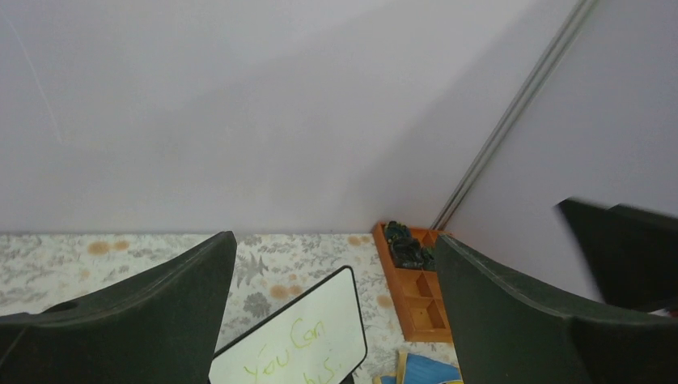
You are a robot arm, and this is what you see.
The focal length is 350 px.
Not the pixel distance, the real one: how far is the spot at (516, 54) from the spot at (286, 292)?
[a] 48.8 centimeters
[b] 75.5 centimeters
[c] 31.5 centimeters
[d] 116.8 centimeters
[b] 75.5 centimeters

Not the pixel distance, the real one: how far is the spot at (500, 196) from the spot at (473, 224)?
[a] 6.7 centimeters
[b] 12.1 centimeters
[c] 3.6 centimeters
[b] 12.1 centimeters

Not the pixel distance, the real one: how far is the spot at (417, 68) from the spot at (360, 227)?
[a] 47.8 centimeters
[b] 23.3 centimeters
[a] 47.8 centimeters

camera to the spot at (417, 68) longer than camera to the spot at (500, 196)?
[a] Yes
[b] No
[b] No

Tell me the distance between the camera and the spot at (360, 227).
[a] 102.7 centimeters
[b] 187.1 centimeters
[a] 102.7 centimeters

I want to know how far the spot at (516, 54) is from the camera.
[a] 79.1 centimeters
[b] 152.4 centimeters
[a] 79.1 centimeters

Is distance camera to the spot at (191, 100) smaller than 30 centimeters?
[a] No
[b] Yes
[a] No

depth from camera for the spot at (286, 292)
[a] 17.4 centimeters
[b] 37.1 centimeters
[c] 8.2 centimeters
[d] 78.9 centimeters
[d] 78.9 centimeters

